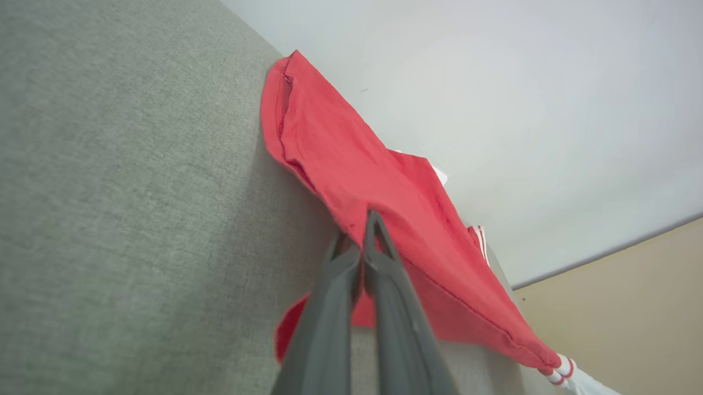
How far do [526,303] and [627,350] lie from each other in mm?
369

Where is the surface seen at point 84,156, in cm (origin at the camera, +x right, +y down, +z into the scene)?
(-10.6, -1.6, 10.4)

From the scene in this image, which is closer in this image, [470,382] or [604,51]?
[470,382]

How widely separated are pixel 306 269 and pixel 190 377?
7.5 cm

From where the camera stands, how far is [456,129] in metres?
0.637

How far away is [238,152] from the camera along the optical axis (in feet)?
0.541

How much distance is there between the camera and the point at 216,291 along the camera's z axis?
0.382 feet

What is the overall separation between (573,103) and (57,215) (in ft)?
2.733

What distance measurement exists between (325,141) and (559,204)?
3.115ft

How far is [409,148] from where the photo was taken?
0.661 meters

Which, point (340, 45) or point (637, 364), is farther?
point (637, 364)

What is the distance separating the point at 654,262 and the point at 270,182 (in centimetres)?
152.5

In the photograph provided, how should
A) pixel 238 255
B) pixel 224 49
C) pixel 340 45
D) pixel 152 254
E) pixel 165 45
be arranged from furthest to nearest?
pixel 340 45, pixel 224 49, pixel 165 45, pixel 238 255, pixel 152 254

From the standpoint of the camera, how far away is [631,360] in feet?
2.941

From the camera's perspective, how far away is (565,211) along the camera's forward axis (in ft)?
2.954

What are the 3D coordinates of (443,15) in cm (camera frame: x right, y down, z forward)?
(15.7, -31.1, 46.8)

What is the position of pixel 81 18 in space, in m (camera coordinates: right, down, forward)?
(-0.138, -0.092, 0.133)

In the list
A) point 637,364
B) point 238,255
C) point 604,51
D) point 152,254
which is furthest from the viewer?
point 637,364

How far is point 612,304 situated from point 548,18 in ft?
3.806

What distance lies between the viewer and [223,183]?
0.145 metres

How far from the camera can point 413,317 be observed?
0.204 feet

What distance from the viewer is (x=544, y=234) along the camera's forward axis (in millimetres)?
991

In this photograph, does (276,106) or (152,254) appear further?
(276,106)
